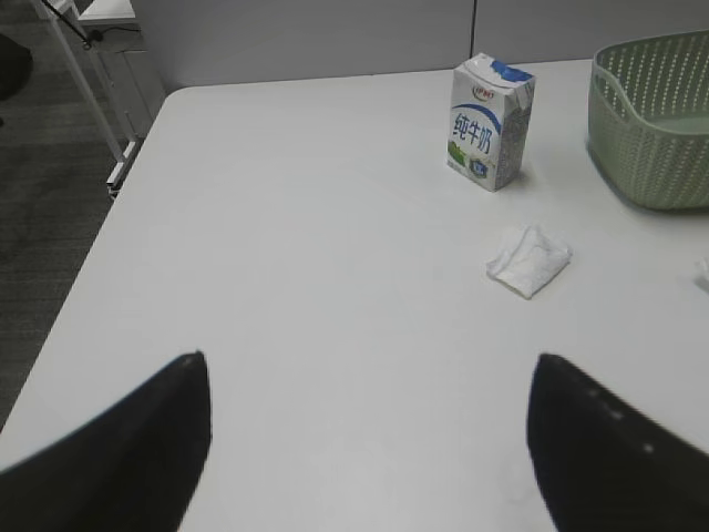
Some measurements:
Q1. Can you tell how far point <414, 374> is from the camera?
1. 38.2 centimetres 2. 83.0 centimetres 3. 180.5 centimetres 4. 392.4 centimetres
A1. 1

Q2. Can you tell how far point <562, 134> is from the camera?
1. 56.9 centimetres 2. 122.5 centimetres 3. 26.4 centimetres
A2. 1

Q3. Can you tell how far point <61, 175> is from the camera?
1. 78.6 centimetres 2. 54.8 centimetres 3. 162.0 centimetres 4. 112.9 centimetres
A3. 3

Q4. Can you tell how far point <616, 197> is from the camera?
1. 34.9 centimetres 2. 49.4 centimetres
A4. 2

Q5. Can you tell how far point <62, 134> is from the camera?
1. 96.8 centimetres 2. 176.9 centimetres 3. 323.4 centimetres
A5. 2

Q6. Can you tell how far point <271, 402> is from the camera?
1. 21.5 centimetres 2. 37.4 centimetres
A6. 2

